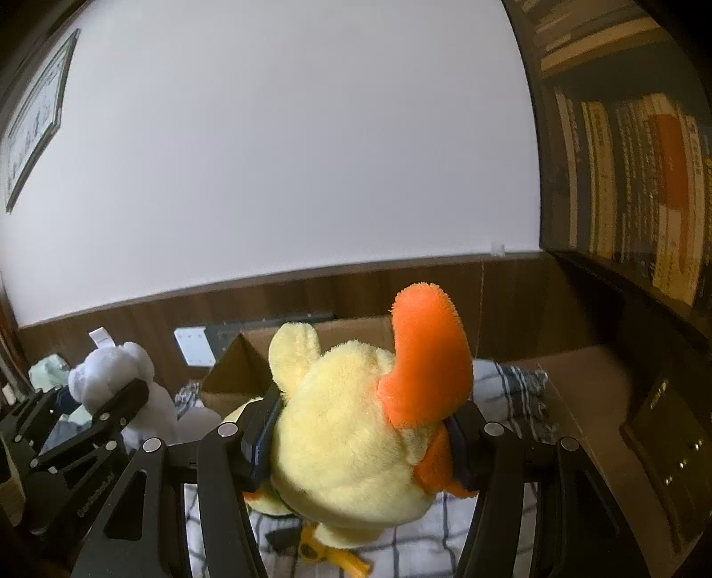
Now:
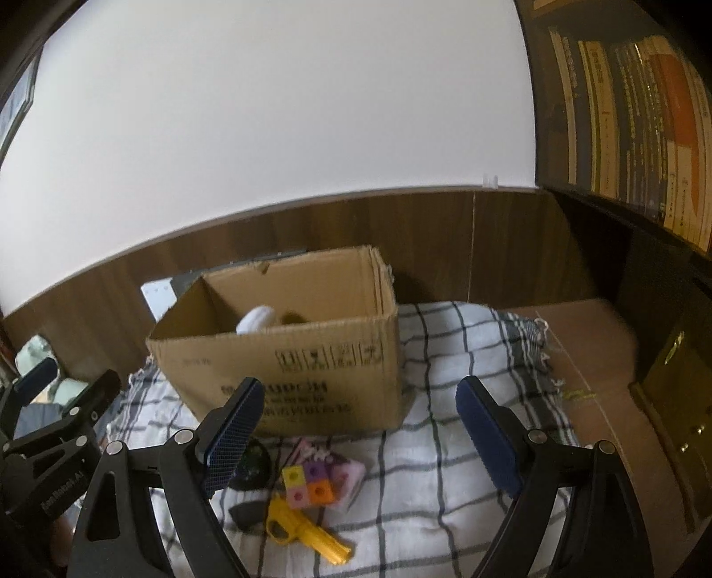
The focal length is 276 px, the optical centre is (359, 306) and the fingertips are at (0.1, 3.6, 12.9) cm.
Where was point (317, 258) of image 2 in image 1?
[346, 325]
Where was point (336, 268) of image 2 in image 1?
[362, 334]
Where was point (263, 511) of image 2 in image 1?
[296, 536]
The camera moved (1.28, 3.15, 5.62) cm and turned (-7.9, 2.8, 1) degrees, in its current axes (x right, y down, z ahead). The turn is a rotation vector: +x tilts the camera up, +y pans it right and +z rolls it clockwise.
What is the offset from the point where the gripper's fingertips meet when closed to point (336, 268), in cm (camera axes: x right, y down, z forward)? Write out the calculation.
Match in image 1: (362, 334)
Lens distortion: small
Without the rotation = (362, 334) rotated by (7.9, -2.8, -1) degrees = (349, 296)
Shift in y = 296 - 268 = 28 px
Pixels from centre = 296 - 306 = -10 px
Depth = (focal length * move down - pixels from centre * move ahead) / shift = (276 * 3.15 - (-10) * 5.62) / 28 = (869.4 - (-56.2)) / 28 = 925.6 / 28 = 33.1 cm
Right of the camera = (x - centre x) * depth / focal length = (336 - 359) * 33.1 / 276 = -2.8 cm
Down from the camera = (y - centre y) * depth / focal length = (268 - 306) * 33.1 / 276 = -4.6 cm
Offset = (right, down, depth) - fingertips = (-2.8, -4.6, 33.1) - (0.1, 3.6, 12.9) = (-2.9, -8.2, 20.2) cm
Would closing now pinch that exact spot? no
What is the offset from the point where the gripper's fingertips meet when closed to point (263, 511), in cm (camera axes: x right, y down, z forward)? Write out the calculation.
Match in image 1: (296, 536)
Lens distortion: too large to triangulate
Depth: about 19.5 cm
Right of the camera: about -9.1 cm
Down from the camera: about 19.4 cm
Offset = (right, down, depth) - fingertips = (-9.1, 19.4, 19.5) - (0.1, 3.6, 12.9) = (-9.2, 15.8, 6.6) cm
Would closing now pinch that exact spot? no
